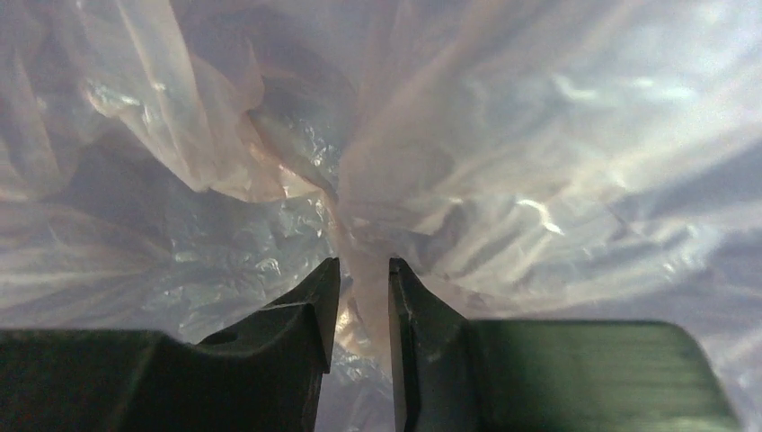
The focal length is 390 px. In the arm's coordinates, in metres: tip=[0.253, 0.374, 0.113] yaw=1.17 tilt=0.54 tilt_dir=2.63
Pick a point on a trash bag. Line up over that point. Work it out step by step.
Trash bag: pixel (509, 141)
Going straight down, the gripper lands at: (359, 237)
Error right in the picture: about 0.065 m
Error up in the picture: about 0.043 m
Picture right, in the arm's axes = (cos(yaw), sin(yaw)) = (cos(1.17), sin(1.17)) = (0.390, 0.921)
Picture up, in the arm's axes = (-sin(yaw), cos(yaw)) = (-0.921, 0.390)
Move = error right * picture right + error up * picture up = 0.065 * (0.390, 0.921) + 0.043 * (-0.921, 0.390) = (-0.014, 0.077) m
Goal = tip + move = (0.253, 0.374) + (-0.014, 0.077) = (0.239, 0.451) m
Distance to move = sqrt((-0.014)^2 + 0.077^2) = 0.078 m
Lined up to begin with (within 0.02 m)? 0.078 >= 0.02, so no
